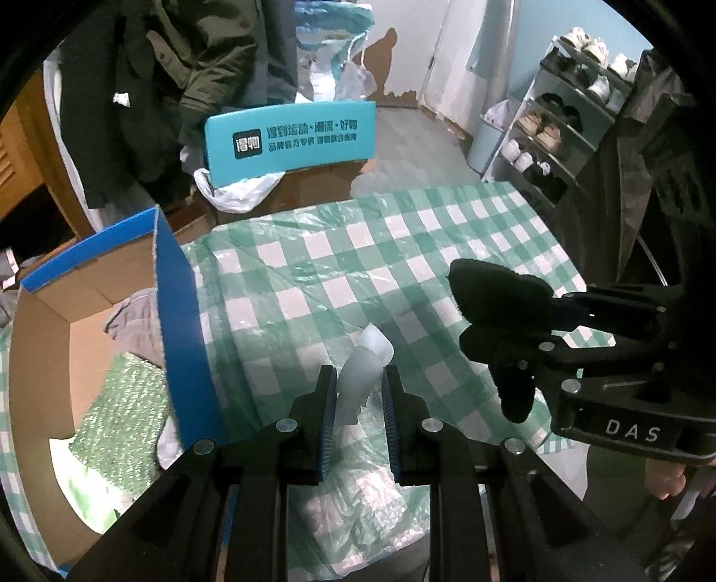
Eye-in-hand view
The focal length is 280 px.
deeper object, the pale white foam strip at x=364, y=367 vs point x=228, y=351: point x=228, y=351
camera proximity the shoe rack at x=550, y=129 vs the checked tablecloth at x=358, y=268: checked tablecloth
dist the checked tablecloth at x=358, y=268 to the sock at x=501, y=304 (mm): 230
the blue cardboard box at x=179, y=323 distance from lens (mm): 180
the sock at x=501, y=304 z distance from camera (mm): 119
